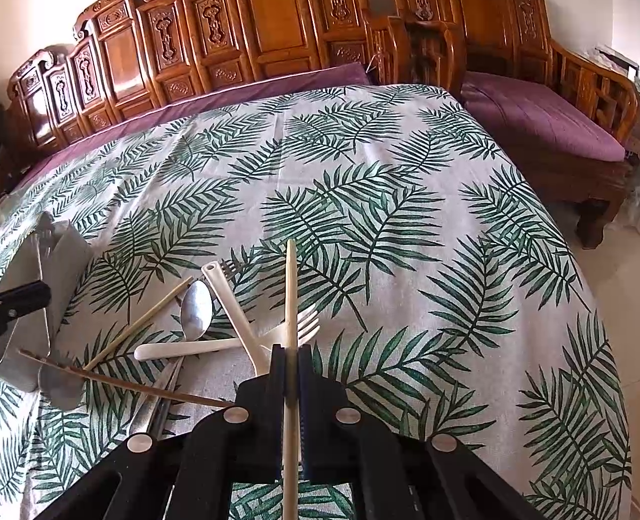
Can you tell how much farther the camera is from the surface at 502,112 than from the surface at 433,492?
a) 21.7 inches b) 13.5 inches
a
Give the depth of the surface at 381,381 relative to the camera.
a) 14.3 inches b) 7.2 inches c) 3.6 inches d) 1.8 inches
b
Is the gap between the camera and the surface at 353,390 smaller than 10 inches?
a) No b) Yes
b
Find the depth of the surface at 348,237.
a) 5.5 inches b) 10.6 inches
b
